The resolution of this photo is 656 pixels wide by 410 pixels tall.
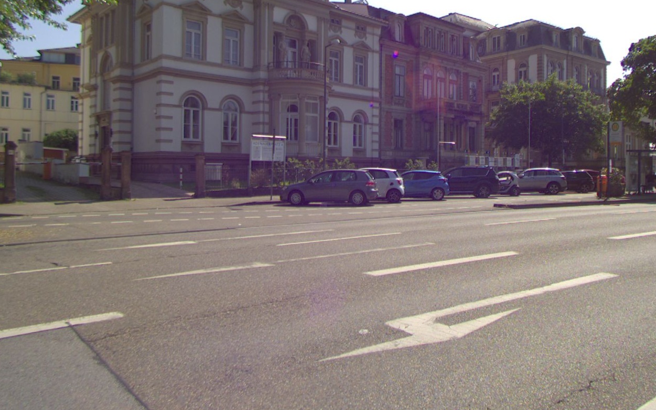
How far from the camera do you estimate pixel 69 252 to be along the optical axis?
9.20m

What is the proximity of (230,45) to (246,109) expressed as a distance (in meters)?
3.79

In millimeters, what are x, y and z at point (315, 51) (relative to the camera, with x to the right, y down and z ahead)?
(-813, -9811, 33833)

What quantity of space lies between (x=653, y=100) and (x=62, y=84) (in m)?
70.9

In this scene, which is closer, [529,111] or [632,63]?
[632,63]

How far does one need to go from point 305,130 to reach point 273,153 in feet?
24.1

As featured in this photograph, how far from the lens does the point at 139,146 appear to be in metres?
30.6

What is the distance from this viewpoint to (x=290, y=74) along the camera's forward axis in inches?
1311

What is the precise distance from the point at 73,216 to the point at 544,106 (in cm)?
4417

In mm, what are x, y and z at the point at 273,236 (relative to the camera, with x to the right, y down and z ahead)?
(-1137, 617, 11087)

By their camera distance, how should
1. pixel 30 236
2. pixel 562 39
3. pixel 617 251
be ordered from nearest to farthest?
pixel 617 251 → pixel 30 236 → pixel 562 39

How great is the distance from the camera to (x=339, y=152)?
1450 inches

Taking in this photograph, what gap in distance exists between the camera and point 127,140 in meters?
31.2

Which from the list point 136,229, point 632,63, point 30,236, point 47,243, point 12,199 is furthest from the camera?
point 632,63

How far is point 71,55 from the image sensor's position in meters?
72.3

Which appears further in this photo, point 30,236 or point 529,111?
point 529,111

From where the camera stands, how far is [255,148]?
25.8m

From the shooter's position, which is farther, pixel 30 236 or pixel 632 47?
pixel 632 47

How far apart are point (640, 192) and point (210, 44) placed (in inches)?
975

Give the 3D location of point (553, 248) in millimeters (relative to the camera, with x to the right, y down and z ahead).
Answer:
(3774, 692, 8711)

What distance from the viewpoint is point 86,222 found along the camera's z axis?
14392mm

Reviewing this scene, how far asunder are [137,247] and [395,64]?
33.5 m

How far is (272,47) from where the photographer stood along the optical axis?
31.4 meters
